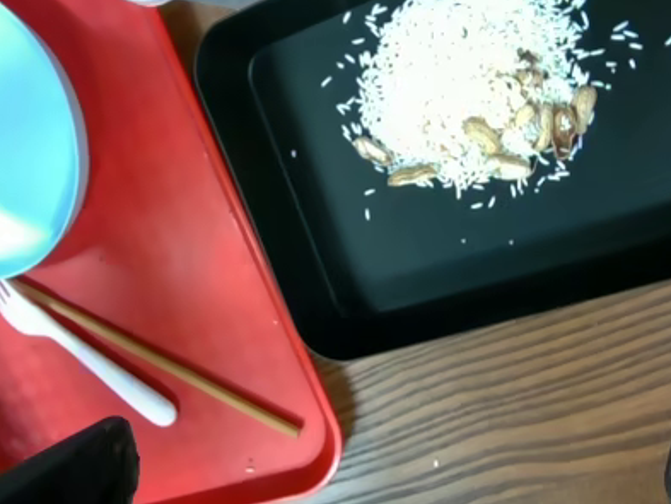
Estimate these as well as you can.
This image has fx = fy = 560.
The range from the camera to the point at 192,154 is 342 mm.
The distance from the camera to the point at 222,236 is 350 mm.
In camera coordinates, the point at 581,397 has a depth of 308 mm.
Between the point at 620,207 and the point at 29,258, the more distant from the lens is the point at 29,258.
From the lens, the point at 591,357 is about 301 mm away.
